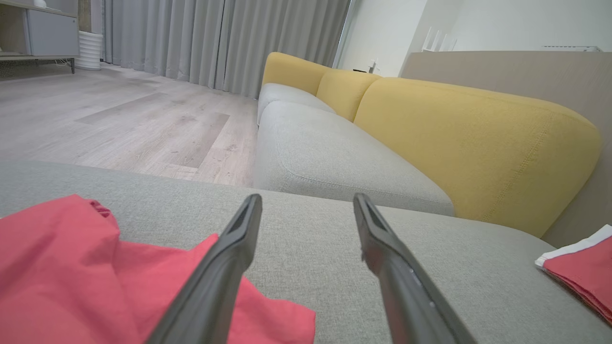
Am I right that the point at [444, 264] is closer to the camera than the point at [210, 155], or not?
Options: No | Yes
Yes

How far is the point at [249, 86] from me, looking through this camera?
Options: 3.232 metres | 1.647 metres
3.232 metres

The point at [160, 216] or the point at [234, 197], which one's closer?
Options: the point at [160, 216] | the point at [234, 197]
the point at [160, 216]

is the point at [353, 153] nearer to camera compared to the point at [139, 138]
Options: Yes | No
Yes

what is distance between the point at [139, 138] and the point at [444, 264]
Options: 1.441 metres | 0.402 metres | 0.761 metres | 0.212 metres
1.441 metres

Estimate, in the real 3D scene, the distance from the point at [160, 216] to the point at [234, 197].
Options: 0.145 metres | 0.095 metres
0.095 metres

Give an estimate of the distance between the point at [210, 155] and the point at [353, 153].
Options: 8.595 metres | 1.858 metres | 0.864 metres | 3.996 metres
0.864 metres

